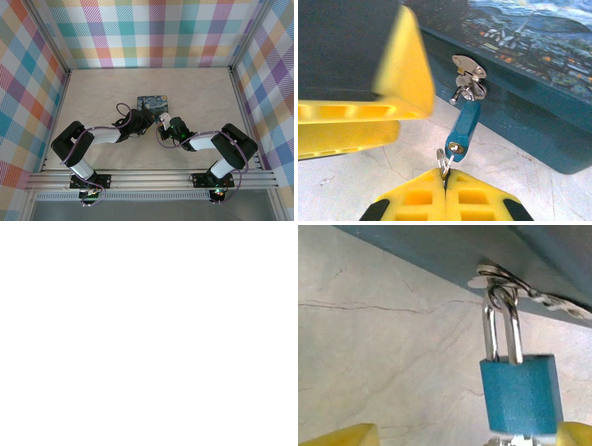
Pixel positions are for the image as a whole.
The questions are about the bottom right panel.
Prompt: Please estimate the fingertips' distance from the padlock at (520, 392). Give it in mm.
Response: 27 millimeters

